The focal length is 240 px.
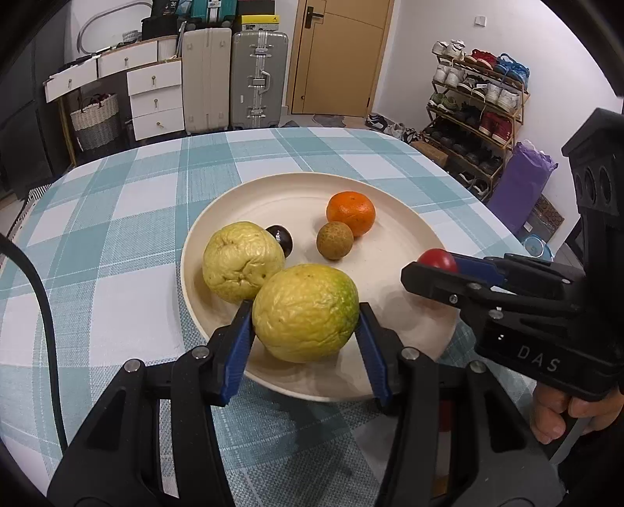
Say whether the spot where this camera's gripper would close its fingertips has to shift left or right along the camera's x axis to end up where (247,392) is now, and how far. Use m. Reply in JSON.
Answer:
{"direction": "left", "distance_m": 0.035}

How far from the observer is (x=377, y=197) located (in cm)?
24.2

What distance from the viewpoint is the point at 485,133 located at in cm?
114.0

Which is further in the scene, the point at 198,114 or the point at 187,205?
the point at 198,114

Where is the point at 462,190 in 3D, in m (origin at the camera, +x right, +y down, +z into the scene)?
(0.283, -0.096, 0.357)

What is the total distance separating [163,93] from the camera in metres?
1.174

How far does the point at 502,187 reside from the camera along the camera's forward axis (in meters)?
1.147

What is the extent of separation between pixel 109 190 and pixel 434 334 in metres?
0.404

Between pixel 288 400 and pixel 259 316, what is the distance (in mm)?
76

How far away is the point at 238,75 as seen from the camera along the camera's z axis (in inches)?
50.68

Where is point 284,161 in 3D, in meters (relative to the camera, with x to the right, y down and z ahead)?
(-0.029, -0.118, 0.328)

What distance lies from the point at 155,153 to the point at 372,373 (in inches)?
16.56

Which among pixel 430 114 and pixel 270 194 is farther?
pixel 430 114

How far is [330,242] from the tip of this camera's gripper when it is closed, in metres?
0.069

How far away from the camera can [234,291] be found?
117mm

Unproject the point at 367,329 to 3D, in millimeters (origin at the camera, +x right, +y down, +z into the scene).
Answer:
(23, 32, 84)

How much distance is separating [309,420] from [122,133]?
204.7cm

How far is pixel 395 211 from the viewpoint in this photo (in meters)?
0.234

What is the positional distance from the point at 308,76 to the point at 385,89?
90.7 centimetres

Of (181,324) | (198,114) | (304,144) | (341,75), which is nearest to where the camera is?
(181,324)

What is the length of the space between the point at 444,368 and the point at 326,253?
0.138 m

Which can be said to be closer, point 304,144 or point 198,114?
point 304,144

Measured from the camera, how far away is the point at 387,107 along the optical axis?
2.221 meters

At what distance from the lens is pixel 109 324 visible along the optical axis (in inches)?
5.19

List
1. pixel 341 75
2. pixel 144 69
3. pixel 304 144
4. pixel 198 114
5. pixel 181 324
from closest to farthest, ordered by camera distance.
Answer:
1. pixel 181 324
2. pixel 304 144
3. pixel 144 69
4. pixel 198 114
5. pixel 341 75

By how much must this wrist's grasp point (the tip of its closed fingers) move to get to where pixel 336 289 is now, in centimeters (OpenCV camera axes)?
(1.2, -1.7, -3.8)

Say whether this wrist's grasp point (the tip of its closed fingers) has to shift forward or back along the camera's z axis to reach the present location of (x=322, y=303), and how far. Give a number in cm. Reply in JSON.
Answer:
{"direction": "back", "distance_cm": 4.3}
